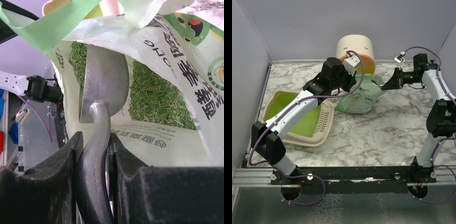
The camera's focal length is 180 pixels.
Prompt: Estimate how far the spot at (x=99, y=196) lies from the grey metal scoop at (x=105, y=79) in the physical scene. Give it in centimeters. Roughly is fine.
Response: 9 cm

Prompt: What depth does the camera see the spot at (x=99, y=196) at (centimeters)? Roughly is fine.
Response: 9 cm

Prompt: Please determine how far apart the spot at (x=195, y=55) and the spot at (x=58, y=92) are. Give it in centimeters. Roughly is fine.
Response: 57 cm

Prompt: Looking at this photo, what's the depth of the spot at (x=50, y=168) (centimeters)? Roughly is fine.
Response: 8 cm

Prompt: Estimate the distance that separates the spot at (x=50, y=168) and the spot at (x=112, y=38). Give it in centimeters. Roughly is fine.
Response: 10 cm

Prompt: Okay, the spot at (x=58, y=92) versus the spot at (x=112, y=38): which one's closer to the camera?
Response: the spot at (x=112, y=38)

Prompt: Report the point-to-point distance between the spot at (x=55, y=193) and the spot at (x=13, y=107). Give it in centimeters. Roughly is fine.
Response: 290 cm

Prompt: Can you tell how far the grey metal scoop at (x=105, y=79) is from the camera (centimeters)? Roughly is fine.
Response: 14 cm

